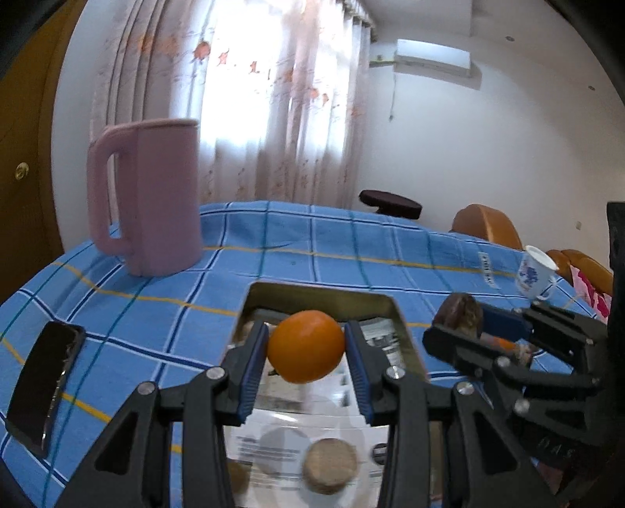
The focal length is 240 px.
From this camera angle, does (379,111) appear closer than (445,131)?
No

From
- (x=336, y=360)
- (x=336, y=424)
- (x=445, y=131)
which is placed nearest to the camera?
(x=336, y=360)

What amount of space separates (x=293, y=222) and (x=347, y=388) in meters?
0.296

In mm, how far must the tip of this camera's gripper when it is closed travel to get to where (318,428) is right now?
86

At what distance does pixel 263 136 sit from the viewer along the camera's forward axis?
1220 mm

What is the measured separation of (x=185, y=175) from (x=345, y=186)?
7.245ft

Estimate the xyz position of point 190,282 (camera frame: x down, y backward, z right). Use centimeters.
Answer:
(1.9, -28.7, -15.1)

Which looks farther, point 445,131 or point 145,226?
point 445,131

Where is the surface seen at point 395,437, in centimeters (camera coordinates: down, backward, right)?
(4.6, -4.9, 2.4)

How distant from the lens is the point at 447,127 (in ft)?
5.962

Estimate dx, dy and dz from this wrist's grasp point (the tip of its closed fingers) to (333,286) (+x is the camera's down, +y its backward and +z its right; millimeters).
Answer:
(-9, -196, 38)

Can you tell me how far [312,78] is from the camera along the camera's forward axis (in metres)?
1.250

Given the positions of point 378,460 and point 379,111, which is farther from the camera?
point 379,111

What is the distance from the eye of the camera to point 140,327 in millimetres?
201

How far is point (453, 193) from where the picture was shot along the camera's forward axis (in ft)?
6.769

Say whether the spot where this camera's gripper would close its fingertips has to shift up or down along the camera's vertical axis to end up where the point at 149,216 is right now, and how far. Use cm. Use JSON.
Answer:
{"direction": "up", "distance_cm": 10.0}

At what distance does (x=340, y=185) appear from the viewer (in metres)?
2.193

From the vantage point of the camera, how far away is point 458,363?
9.0 cm

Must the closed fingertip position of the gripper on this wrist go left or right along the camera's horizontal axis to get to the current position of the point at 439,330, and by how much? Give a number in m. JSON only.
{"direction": "right", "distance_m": 0.069}

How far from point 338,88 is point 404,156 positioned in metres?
1.010

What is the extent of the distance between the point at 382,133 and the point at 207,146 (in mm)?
1995

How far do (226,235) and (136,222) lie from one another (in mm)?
170

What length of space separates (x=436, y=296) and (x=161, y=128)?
1.462 feet

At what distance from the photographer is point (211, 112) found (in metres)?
0.843

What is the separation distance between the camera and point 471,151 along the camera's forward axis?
5.880 ft

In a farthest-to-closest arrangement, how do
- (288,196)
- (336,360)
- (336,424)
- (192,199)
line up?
(288,196) → (192,199) → (336,424) → (336,360)

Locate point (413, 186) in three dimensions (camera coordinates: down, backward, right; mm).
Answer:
(-855, -2256, 1141)
